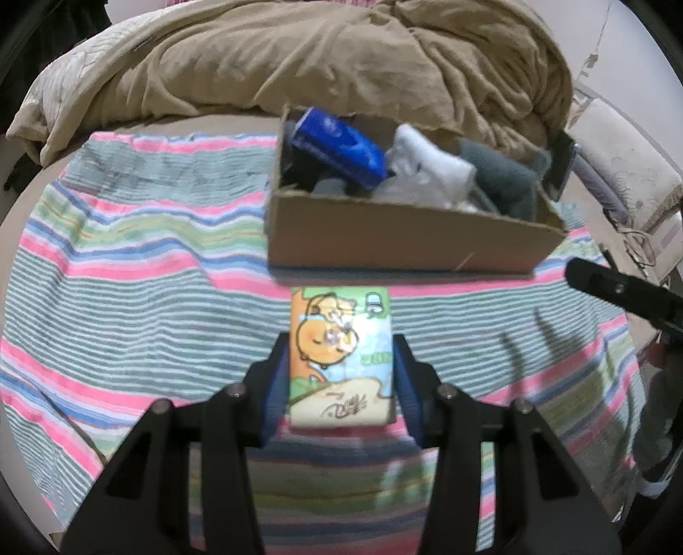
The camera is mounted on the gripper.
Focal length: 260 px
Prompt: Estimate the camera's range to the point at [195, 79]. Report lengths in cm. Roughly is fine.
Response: 28 cm.

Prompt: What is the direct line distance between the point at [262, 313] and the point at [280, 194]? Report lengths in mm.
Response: 69 mm.

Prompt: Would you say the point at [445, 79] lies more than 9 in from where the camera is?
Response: Yes.

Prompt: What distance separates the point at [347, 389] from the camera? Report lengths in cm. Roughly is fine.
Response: 10 cm.

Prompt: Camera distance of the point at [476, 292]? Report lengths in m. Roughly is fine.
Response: 0.19 m.

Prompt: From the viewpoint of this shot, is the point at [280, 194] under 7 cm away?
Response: No.

